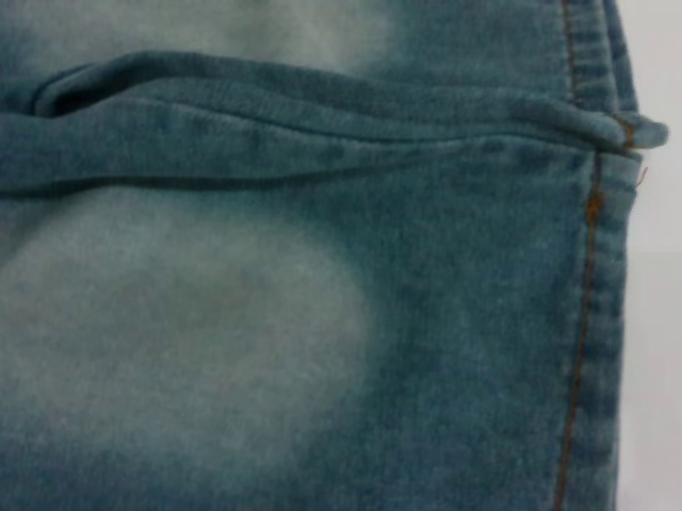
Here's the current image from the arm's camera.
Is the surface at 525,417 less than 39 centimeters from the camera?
Yes

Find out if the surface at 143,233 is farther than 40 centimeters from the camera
No

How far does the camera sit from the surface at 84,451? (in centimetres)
Around 20.7 centimeters

